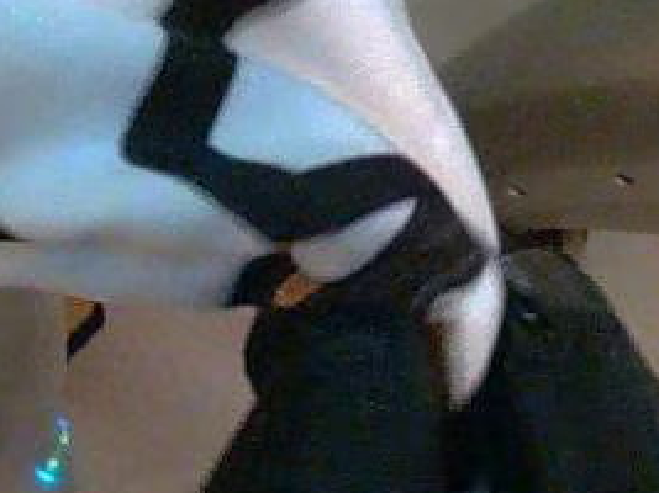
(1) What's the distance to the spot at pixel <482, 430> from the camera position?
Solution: 7.9 cm.
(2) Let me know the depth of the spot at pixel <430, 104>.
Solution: 8.0 cm.
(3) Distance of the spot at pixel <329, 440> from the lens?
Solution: 6.4 cm.
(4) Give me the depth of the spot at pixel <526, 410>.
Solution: 7.0 cm.
